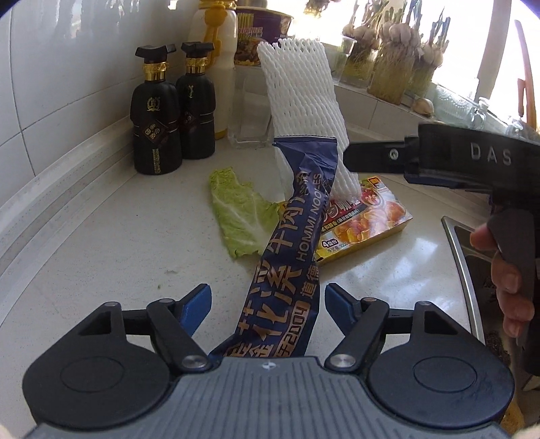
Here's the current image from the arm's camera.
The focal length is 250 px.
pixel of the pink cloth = not found
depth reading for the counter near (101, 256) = 17.5 cm
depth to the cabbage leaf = 22.1 cm
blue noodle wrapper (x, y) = (290, 256)
